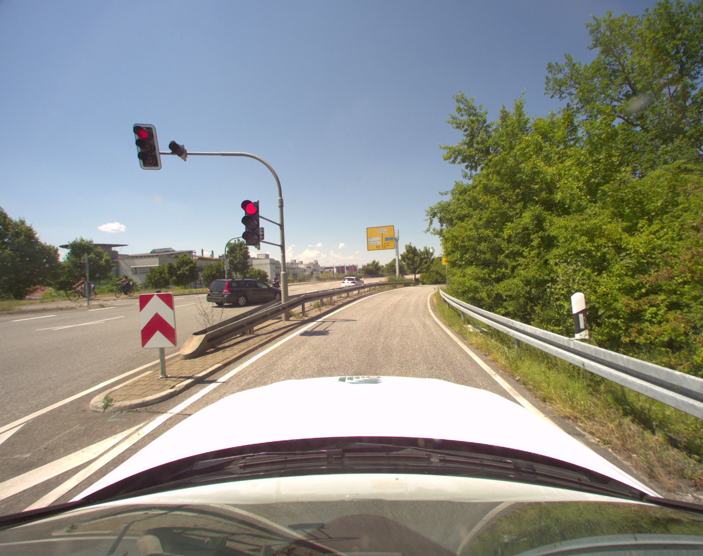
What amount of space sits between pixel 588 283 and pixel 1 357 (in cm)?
1217

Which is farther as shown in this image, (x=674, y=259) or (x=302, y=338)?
(x=302, y=338)

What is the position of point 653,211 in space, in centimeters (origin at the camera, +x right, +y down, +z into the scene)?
(618, -134, 547)

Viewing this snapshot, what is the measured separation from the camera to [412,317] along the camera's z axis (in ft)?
33.2

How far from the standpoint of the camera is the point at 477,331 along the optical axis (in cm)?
717

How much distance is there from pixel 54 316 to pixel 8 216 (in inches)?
957

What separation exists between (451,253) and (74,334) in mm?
14543

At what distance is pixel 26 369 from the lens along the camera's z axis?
14.8ft

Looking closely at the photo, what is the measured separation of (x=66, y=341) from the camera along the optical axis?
21.3ft

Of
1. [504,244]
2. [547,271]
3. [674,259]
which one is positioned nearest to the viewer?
[674,259]

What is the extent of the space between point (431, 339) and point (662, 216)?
4.92 m

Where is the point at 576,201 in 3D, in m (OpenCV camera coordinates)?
(5.38, -1.80, 6.44)

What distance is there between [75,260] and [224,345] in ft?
136

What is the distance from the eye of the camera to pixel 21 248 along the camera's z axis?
935 inches

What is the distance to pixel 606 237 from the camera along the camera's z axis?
5.50 m

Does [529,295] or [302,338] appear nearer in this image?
[302,338]

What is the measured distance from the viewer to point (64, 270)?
31233 mm

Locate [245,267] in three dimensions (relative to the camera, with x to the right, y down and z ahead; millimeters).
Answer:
(-18215, -1489, 43310)

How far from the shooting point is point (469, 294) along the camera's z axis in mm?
11232

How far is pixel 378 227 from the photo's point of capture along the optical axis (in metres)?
39.6

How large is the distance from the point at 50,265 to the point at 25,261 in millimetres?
1786

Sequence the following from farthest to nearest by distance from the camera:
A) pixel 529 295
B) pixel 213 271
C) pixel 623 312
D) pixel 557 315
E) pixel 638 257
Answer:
pixel 213 271 > pixel 529 295 > pixel 557 315 > pixel 638 257 > pixel 623 312

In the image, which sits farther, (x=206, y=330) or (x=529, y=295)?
(x=529, y=295)
